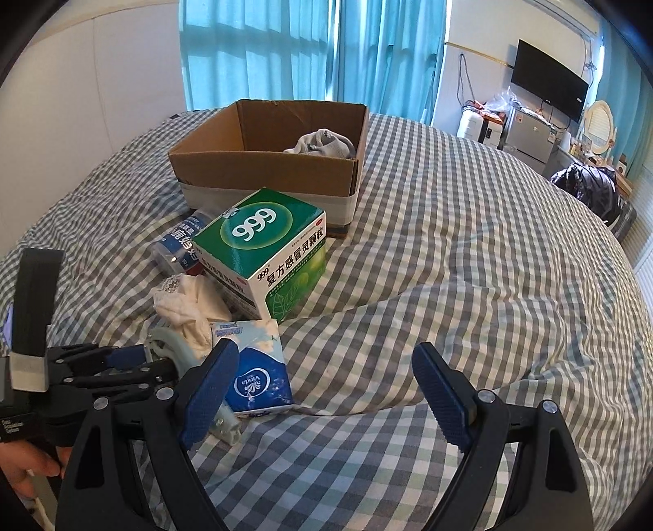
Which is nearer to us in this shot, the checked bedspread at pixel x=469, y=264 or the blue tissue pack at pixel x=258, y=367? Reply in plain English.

For the checked bedspread at pixel x=469, y=264 versus the blue tissue pack at pixel x=258, y=367, closer to the camera is the blue tissue pack.

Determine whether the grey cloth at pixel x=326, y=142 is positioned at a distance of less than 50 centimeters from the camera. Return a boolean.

True

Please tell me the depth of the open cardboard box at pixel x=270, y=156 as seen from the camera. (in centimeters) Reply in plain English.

Seen from the camera, the open cardboard box at pixel x=270, y=156 lies at a depth of 21.7 centimeters.

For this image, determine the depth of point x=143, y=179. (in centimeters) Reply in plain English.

Point x=143, y=179 is at a depth of 38.8 centimeters.

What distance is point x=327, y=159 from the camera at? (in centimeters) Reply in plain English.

Relative to the camera, point x=327, y=159 sits at a depth of 21.3 centimeters.

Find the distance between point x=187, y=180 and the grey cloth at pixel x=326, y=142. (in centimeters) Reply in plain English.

Measured point to point, point x=187, y=180 and the grey cloth at pixel x=326, y=142 are 16.5 centimeters apart.

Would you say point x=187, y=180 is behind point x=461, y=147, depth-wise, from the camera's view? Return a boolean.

False

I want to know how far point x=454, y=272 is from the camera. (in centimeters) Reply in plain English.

The distance from the camera to point x=454, y=272 comes out to 26.8 centimeters.

